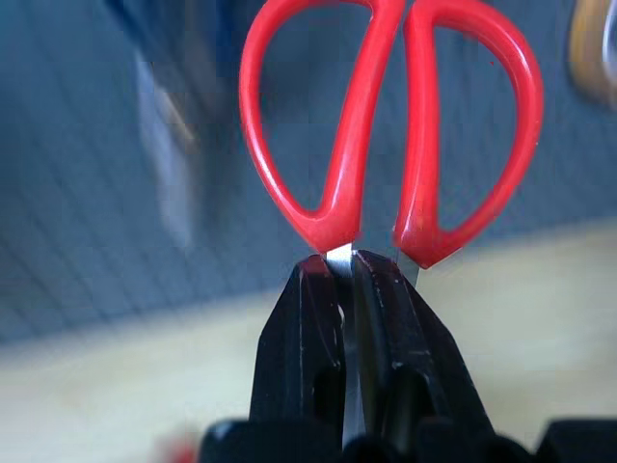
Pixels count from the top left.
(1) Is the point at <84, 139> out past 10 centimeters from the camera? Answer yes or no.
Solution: yes
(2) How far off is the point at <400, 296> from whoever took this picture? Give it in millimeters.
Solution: About 76 millimeters.
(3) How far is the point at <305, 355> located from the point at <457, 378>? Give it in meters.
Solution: 0.026 meters or so.
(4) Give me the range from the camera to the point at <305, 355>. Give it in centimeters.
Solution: About 6.4 centimeters.
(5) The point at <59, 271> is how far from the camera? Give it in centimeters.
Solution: 25.0 centimeters, roughly.
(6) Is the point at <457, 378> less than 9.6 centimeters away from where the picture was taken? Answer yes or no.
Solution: yes
